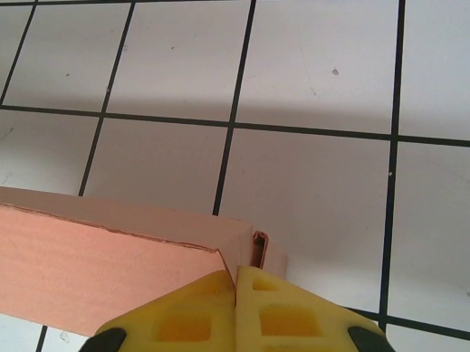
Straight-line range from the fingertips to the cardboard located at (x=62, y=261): 6.0 cm.
